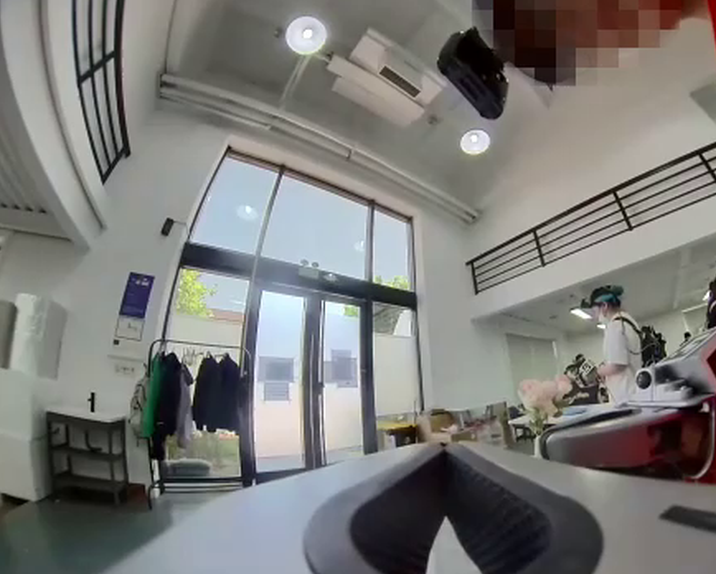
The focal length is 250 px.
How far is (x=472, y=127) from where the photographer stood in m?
4.42

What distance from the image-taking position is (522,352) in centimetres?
514.2

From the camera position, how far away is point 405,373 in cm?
388.8

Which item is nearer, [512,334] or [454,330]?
[454,330]

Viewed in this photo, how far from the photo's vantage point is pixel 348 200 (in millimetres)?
4704

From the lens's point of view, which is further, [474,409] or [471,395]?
[471,395]

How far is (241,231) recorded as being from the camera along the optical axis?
3571 mm

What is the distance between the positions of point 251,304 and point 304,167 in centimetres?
241.6

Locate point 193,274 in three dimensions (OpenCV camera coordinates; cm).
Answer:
(-209.4, -20.2, 309.9)

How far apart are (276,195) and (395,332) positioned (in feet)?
9.66

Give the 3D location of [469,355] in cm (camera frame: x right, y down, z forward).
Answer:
(208.9, 128.8, 428.5)

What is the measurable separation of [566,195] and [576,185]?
250 millimetres

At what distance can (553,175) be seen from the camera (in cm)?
361.8

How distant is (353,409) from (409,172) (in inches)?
169.22

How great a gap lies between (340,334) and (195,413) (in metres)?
2.11

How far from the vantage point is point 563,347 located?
18.525 feet

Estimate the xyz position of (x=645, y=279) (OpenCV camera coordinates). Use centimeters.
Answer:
(473.5, -35.4, 250.9)

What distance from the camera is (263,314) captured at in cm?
339.1

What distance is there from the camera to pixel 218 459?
7.953 ft

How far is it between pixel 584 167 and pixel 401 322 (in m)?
4.30

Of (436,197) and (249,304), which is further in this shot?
(436,197)
